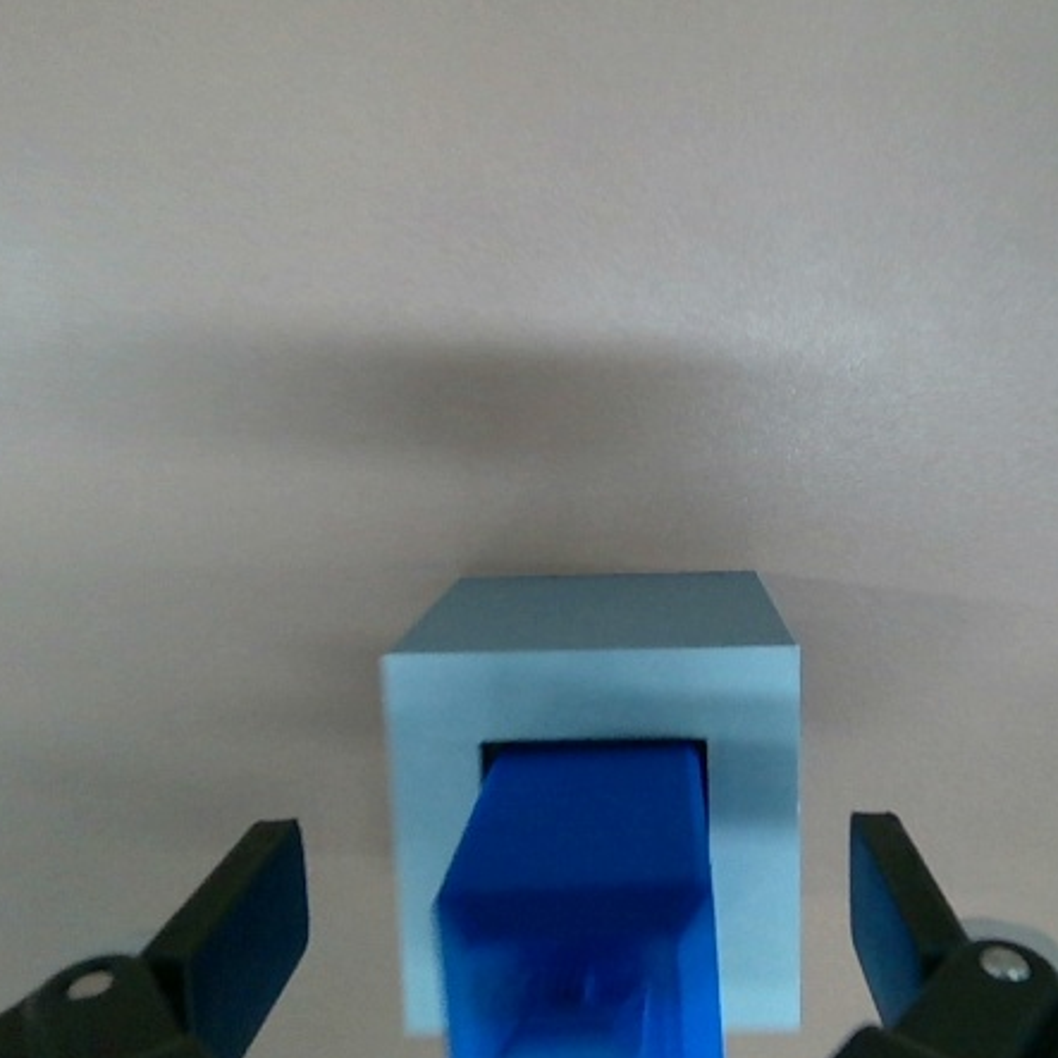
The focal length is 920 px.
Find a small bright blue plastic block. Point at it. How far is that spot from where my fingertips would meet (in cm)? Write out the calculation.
Where the fingertips would meet: at (585, 809), depth ~ 15.5 cm
Small bright blue plastic block: at (576, 932), depth ~ 14.2 cm
Ahead = object depth - fingertip depth = 14.2 - 15.5 = -1.3 cm
Right of the fingertips ~ -0.1 cm
Down from the fingertips ~ 1.5 cm
Total distance = sqrt(ahead**2 + right**2 + down**2) = sqrt((-1.3)**2 + (-0.1)**2 + 1.5**2) = 2.0 cm
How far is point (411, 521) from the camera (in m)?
0.28
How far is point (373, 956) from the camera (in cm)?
29.1
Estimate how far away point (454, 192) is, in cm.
26.9
